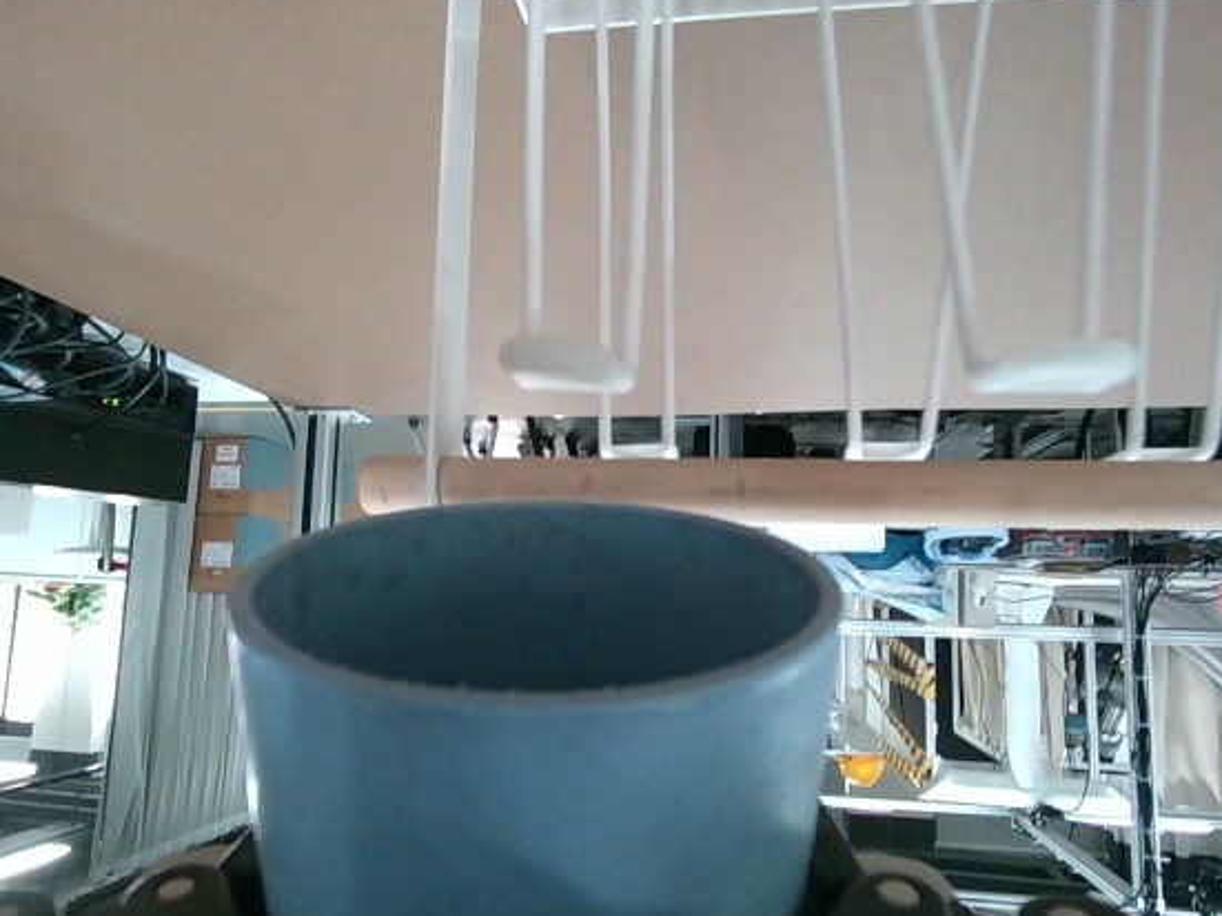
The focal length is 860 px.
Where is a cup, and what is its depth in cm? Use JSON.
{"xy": [537, 719], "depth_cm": 8.0}
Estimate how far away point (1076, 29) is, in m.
0.288
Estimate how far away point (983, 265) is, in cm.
48.6
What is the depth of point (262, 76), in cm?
33.0
